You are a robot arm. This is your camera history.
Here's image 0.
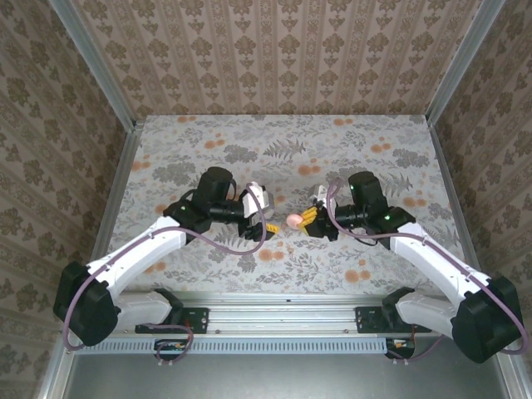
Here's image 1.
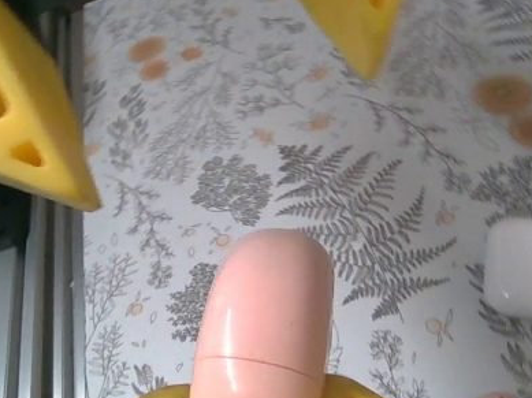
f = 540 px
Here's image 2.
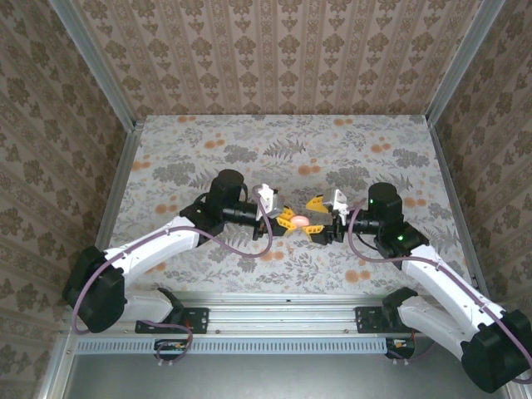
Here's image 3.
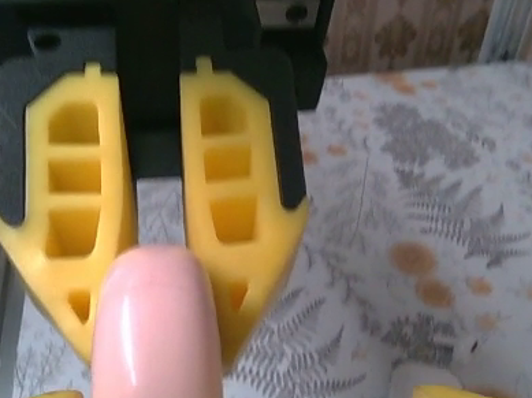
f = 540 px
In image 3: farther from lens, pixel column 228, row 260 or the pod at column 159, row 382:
Pixel column 228, row 260.
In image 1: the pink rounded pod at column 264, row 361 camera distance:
7.3 centimeters.
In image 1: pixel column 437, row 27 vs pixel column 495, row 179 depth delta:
10.7 centimeters.
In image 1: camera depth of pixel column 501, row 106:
38.0 centimeters.
